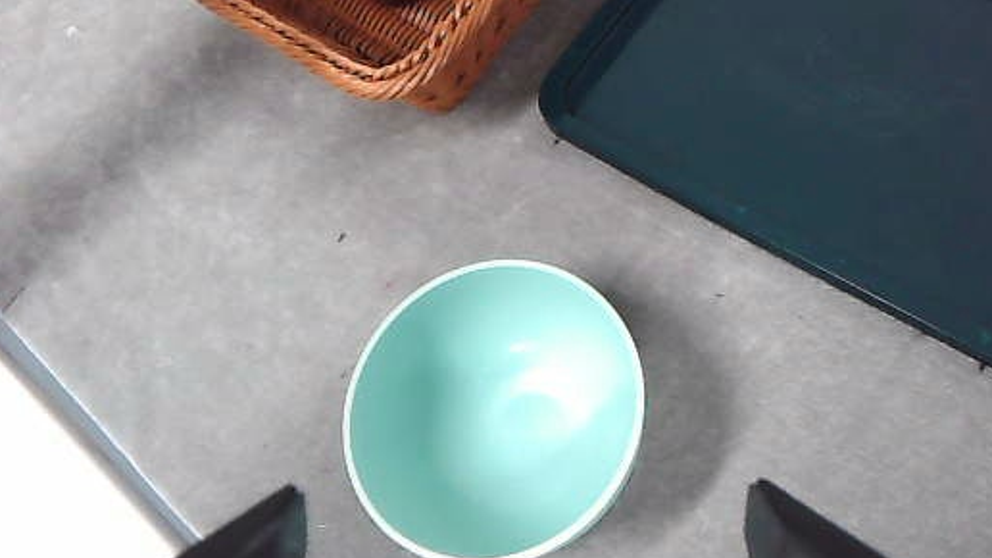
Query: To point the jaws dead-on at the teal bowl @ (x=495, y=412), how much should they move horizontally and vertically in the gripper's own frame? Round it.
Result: Shift 1 centimetre to the left and 11 centimetres down.
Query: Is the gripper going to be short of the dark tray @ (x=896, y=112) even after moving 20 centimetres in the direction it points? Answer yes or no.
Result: Yes
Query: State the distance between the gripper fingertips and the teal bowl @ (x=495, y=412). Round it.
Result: It's 26 centimetres.
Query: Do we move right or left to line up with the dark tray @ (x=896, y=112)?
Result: Right.
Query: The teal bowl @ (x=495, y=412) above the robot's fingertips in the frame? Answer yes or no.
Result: Yes.
